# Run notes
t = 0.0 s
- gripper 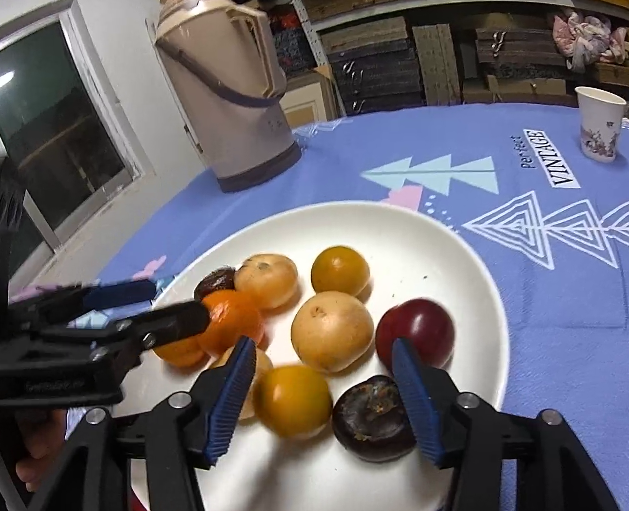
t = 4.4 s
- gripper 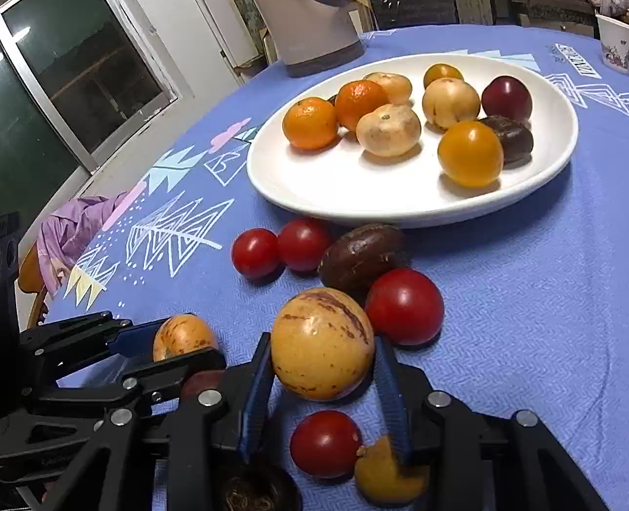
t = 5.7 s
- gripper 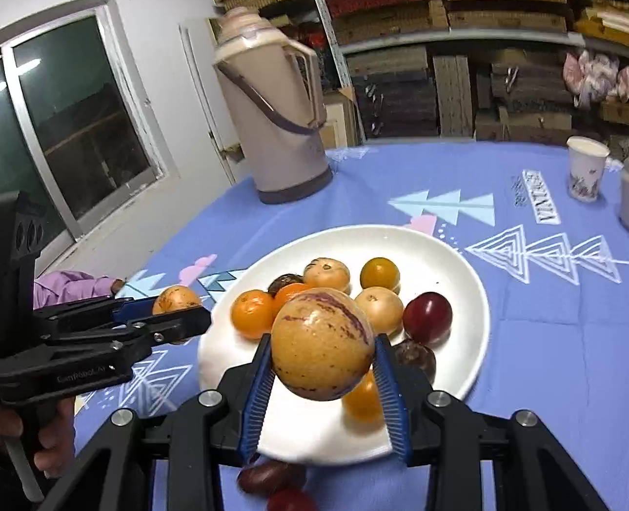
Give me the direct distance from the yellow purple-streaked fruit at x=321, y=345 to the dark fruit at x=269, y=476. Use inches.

The distance is about 4.7 in.

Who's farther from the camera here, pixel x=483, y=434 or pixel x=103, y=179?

pixel x=103, y=179

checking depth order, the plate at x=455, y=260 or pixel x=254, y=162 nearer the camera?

The plate at x=455, y=260, it seems.

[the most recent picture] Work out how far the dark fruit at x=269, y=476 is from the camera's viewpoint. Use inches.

The depth is 5.7 in.

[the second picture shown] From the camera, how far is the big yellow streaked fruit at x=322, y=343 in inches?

I'd say 3.9 in.

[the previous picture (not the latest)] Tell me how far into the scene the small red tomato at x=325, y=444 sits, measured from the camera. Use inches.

I'd say 3.5 in.

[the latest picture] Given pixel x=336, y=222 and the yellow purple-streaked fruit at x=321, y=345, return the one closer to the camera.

The yellow purple-streaked fruit at x=321, y=345 is nearer the lens.

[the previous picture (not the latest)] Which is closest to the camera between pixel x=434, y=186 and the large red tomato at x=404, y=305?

Should be the large red tomato at x=404, y=305.

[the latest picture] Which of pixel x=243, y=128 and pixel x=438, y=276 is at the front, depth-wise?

It's pixel x=438, y=276.

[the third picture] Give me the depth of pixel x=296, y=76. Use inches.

About 18.4 in from the camera.

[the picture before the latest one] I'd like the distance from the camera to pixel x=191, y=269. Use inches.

It's about 8.7 in away.

